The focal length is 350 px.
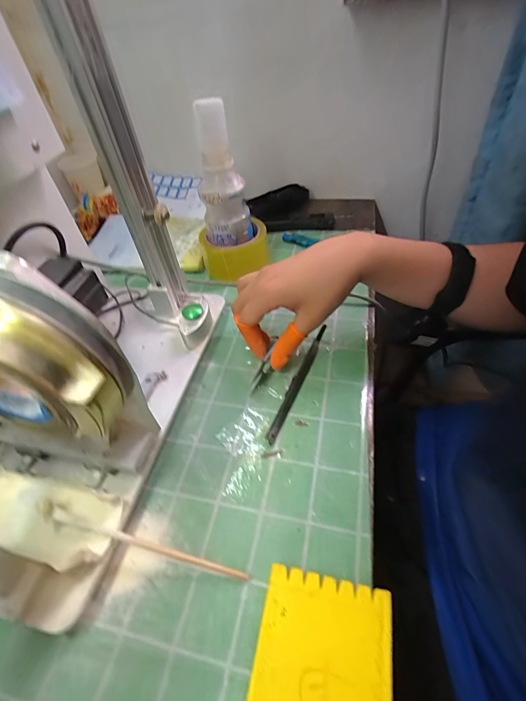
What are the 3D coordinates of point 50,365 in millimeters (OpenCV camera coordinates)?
(-112, 8, 184)

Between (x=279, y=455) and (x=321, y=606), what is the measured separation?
0.116 meters

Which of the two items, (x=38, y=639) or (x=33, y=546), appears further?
(x=33, y=546)

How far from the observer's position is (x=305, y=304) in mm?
335

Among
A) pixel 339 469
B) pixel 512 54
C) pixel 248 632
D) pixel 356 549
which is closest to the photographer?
pixel 248 632

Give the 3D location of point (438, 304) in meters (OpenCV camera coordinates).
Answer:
(0.183, -0.048, 0.363)

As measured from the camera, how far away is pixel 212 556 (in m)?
0.269

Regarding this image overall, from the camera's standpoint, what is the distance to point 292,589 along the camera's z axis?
24.0 cm

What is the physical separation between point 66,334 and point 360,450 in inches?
9.89

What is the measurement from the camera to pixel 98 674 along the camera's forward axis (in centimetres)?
22.7

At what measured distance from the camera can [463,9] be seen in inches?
16.45

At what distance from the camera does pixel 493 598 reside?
0.850 feet

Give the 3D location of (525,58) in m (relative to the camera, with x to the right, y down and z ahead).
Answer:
(0.302, -0.335, 0.401)

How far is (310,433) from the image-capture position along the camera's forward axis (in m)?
0.331

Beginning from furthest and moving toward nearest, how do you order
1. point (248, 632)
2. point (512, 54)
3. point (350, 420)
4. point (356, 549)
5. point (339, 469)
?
point (512, 54), point (350, 420), point (339, 469), point (356, 549), point (248, 632)

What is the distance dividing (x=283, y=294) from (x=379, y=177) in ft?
1.337

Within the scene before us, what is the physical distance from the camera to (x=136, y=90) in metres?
0.579

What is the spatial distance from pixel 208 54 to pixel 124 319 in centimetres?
37.6

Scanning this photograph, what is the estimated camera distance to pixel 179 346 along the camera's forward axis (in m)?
0.396

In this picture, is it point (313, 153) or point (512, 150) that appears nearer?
point (512, 150)

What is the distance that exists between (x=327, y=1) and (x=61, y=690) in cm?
73.2

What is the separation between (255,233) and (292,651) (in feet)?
1.517

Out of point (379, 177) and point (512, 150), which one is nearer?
point (512, 150)
